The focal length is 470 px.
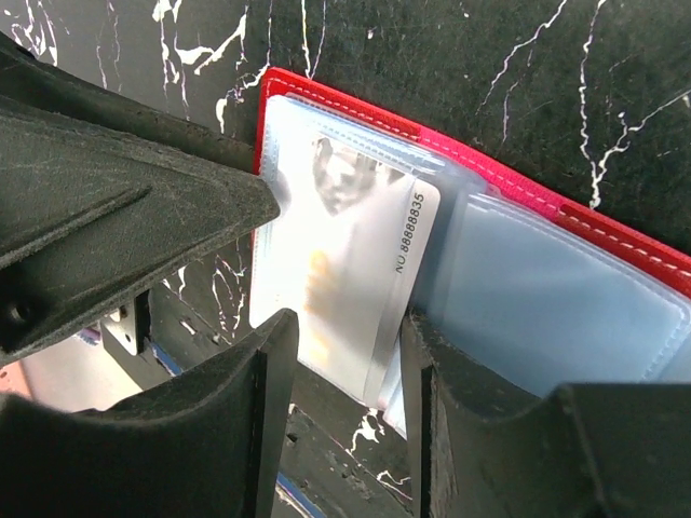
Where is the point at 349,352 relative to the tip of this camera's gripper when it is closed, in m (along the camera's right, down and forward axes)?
(0.001, 0.013, 0.013)

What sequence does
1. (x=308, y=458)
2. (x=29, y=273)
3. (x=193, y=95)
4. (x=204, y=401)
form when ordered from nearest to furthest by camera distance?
(x=204, y=401)
(x=29, y=273)
(x=193, y=95)
(x=308, y=458)

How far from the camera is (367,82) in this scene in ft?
0.437

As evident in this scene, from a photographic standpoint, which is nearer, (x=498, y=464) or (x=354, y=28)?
(x=498, y=464)

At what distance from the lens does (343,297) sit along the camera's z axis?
0.154 meters

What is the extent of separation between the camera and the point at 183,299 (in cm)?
25.5

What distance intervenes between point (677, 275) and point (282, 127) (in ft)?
0.374

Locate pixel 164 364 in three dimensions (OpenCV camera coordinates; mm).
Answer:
(-115, 67, 303)

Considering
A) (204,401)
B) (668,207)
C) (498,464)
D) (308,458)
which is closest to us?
(498,464)

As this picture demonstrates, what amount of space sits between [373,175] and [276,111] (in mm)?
42

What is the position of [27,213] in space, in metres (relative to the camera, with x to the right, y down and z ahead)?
(-0.078, -0.011, 0.118)

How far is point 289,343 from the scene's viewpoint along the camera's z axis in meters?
0.132

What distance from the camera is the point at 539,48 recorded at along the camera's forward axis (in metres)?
0.102

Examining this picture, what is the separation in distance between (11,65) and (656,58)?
16.8 cm

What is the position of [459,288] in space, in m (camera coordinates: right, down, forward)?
(0.031, 0.008, 0.126)

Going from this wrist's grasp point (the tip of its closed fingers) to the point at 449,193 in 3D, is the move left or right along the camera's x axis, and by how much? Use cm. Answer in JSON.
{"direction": "right", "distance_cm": 2.7}

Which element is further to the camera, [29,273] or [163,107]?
[163,107]

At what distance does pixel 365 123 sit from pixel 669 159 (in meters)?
0.078

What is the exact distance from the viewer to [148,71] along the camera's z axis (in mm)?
198

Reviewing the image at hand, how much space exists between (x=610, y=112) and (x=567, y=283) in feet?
0.126

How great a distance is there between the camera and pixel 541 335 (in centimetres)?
11.4

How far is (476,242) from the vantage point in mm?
118

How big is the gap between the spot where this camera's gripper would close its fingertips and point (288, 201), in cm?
4.3

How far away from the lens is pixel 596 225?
0.105 meters

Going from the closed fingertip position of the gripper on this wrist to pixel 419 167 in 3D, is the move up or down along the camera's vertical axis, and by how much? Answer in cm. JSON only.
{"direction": "up", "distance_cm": 4.3}

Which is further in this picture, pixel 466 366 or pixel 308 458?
pixel 308 458

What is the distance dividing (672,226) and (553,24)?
51 millimetres
